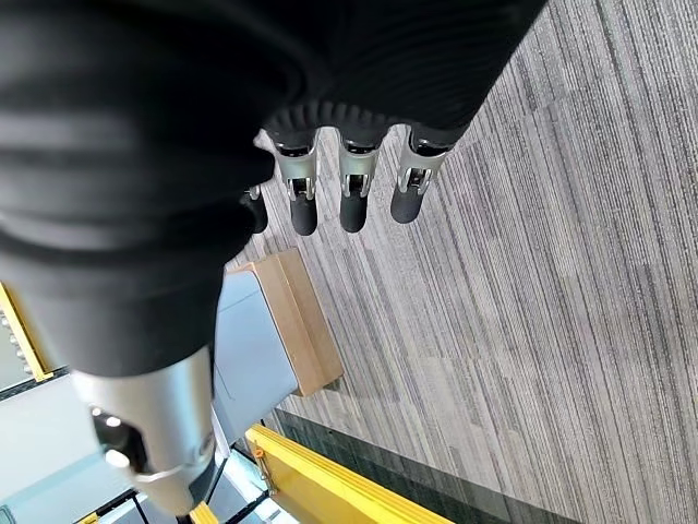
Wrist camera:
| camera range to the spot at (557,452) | 0.603 meters |
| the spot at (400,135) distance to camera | 0.571 meters |
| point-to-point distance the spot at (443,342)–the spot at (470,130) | 0.398 meters |
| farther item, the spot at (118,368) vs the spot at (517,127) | the spot at (517,127) |
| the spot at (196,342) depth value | 0.062 meters |
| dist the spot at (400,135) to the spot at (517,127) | 0.180 meters |
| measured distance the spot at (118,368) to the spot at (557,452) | 0.752 meters |
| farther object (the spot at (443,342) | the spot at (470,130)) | the spot at (443,342) |
